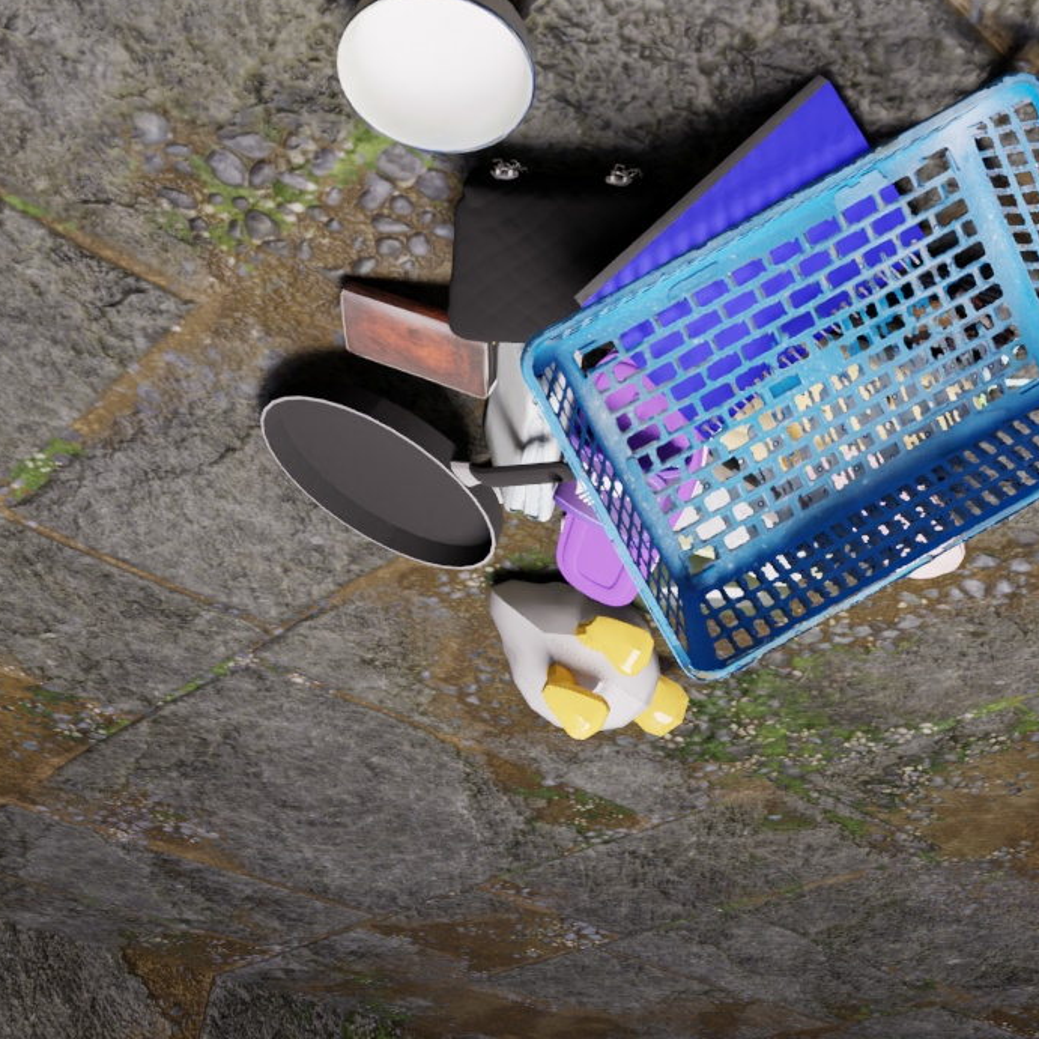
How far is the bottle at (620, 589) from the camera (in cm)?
132.1
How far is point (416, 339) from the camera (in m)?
1.050
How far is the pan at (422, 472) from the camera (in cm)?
112.7
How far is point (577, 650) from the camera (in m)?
1.329
